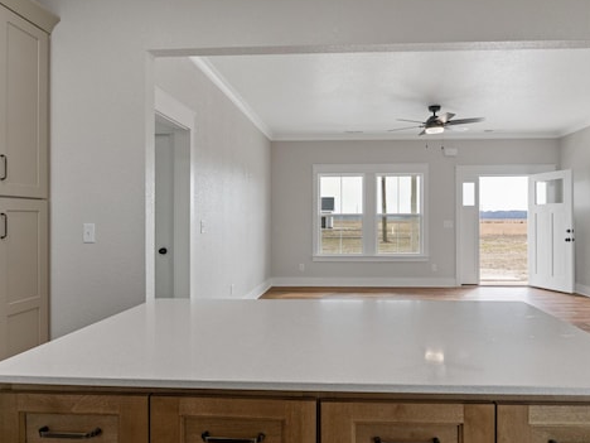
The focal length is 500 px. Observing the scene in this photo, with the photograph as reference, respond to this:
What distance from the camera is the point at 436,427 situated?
3.56 feet

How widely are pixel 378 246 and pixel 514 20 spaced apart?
6.15 metres

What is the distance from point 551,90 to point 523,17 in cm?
332

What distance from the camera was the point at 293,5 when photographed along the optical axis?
254 centimetres

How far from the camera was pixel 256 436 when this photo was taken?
1.13m

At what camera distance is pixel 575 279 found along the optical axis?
24.7 ft

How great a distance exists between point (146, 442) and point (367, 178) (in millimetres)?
7449

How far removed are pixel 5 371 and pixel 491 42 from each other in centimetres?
240

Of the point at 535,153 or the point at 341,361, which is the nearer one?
the point at 341,361

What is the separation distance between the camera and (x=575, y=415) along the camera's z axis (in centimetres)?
104

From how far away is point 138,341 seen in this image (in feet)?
4.79

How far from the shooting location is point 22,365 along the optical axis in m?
1.25

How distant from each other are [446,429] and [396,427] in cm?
11

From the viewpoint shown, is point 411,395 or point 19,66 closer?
point 411,395

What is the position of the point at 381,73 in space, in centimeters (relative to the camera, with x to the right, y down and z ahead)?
(83, -141, 468)

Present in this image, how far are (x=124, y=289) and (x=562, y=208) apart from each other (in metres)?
6.75

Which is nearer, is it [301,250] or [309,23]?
[309,23]

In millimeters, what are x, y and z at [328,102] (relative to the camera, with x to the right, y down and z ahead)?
(406, -1423, 5936)

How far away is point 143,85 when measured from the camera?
262 centimetres

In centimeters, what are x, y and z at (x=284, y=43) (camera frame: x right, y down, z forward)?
(-5, -91, 255)

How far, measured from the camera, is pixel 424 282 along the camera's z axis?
26.9 feet

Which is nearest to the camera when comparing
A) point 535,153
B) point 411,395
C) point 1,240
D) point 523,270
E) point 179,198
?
point 411,395

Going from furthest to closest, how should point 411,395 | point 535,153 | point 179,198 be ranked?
point 535,153 > point 179,198 > point 411,395
